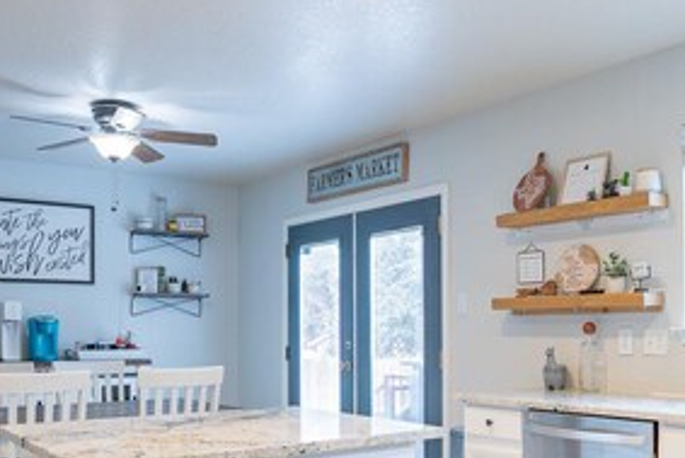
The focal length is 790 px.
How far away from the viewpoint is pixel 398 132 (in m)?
4.92

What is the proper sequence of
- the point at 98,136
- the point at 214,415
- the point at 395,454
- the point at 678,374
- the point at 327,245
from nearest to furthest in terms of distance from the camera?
the point at 395,454, the point at 214,415, the point at 678,374, the point at 98,136, the point at 327,245

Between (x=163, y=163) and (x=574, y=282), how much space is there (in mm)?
3359

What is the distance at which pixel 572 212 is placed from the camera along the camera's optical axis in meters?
3.61

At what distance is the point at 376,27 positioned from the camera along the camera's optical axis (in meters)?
3.31

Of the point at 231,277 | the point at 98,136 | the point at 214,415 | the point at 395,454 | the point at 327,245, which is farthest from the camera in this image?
the point at 231,277

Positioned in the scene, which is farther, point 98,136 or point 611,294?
point 98,136

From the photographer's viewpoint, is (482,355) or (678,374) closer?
(678,374)

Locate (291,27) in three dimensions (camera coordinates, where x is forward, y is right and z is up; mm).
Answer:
(3331, -195, 793)

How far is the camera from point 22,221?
572 cm

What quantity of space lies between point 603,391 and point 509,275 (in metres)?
0.85

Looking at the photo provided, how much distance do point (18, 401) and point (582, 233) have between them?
105 inches

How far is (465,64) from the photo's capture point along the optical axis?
3.71m

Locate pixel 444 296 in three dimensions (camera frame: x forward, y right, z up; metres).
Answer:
(4.50, 0.59, -0.40)

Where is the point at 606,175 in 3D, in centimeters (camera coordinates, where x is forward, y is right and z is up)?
(362, 122, 24)

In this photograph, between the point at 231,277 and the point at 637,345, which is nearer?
the point at 637,345

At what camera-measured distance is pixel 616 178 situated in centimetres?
359

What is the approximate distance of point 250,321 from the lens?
20.9 feet

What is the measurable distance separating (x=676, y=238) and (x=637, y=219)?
219mm

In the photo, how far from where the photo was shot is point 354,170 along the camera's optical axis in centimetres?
526

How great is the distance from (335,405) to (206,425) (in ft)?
9.80

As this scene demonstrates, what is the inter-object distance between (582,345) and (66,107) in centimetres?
298

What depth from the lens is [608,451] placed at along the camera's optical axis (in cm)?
283
